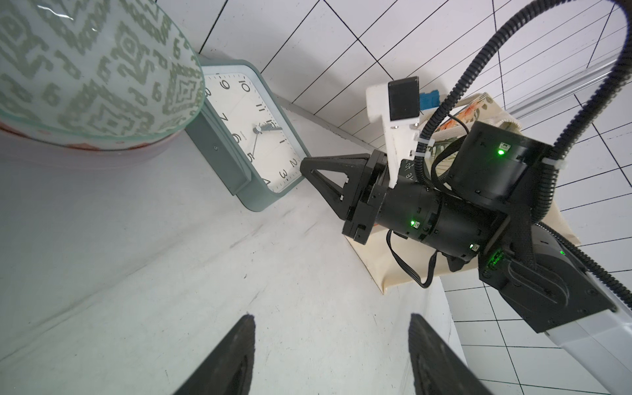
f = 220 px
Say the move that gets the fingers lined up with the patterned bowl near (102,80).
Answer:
Left 0.151 meters; up 0.087 meters.
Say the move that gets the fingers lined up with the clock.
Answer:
Left 0.088 meters; up 0.040 meters.
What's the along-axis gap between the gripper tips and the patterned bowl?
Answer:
~0.104 meters.
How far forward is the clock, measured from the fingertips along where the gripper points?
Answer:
~0.172 meters.
